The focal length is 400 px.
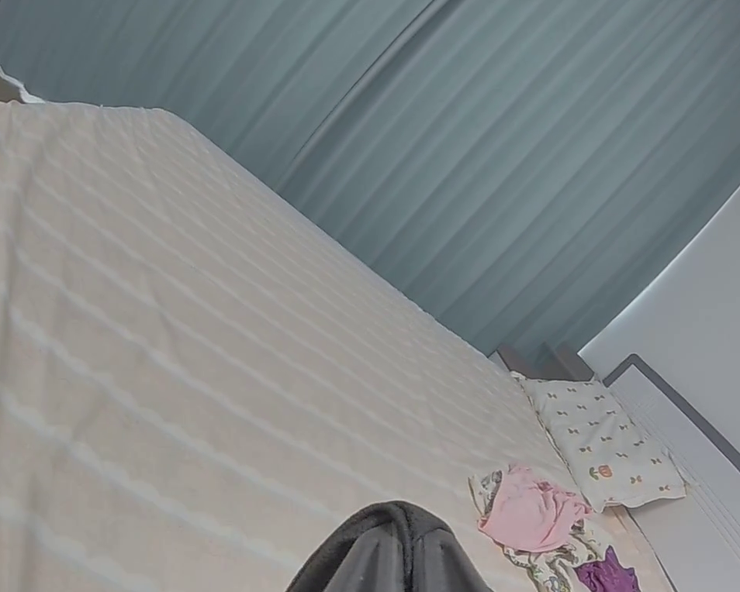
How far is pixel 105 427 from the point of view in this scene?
0.31m

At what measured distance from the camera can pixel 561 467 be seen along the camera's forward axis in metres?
1.09

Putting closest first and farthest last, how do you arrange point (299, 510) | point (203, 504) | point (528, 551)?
1. point (203, 504)
2. point (299, 510)
3. point (528, 551)

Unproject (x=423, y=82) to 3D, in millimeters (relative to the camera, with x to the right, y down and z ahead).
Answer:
(200, -846, 1487)

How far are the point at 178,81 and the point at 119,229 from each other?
1284 mm

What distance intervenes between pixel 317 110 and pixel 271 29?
37.7 cm

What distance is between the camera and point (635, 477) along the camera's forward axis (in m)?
1.04

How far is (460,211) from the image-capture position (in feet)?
5.50

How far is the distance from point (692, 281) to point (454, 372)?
1.35 metres

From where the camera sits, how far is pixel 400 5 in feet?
4.51

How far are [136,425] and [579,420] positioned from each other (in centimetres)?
143.8

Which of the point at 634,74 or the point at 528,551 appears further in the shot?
the point at 634,74

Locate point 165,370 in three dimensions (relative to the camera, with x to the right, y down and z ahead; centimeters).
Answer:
(-22.5, 7.8, 41.3)

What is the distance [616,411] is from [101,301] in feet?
5.50

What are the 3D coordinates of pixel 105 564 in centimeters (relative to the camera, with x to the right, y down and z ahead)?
(-19.1, 18.4, 22.0)

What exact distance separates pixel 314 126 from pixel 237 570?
155.8 centimetres

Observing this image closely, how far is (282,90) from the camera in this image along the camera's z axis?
4.919 feet

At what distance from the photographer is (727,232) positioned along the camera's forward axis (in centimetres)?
149.5

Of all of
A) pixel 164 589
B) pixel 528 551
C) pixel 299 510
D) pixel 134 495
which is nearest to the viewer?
pixel 164 589

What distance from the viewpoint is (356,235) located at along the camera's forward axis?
171.7 centimetres

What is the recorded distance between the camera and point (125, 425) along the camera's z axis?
32.5cm

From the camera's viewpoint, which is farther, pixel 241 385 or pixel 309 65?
pixel 309 65

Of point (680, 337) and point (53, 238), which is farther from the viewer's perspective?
point (680, 337)
